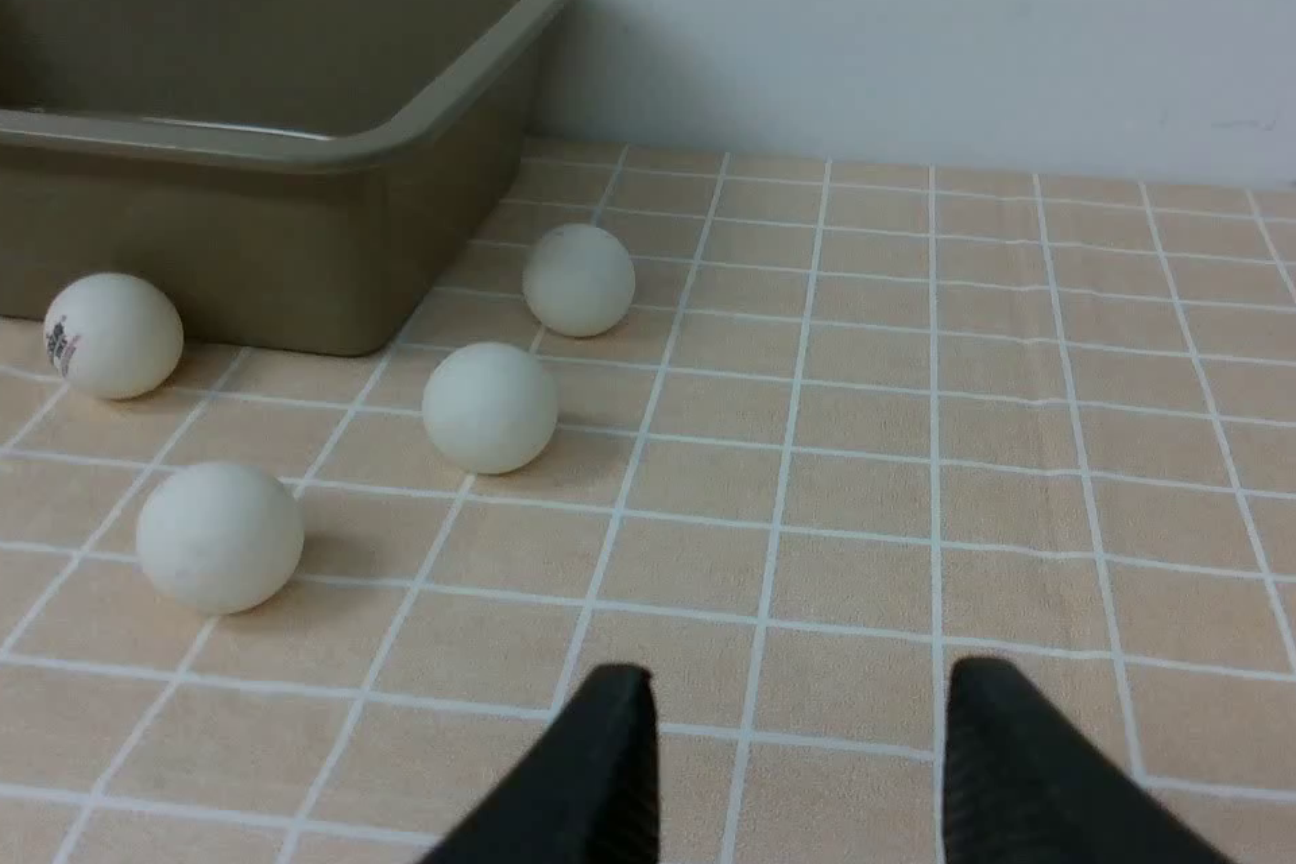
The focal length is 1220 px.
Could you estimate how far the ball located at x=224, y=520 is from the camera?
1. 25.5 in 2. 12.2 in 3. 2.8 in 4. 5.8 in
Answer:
2.
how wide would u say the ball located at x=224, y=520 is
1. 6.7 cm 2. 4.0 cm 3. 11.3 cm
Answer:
2.
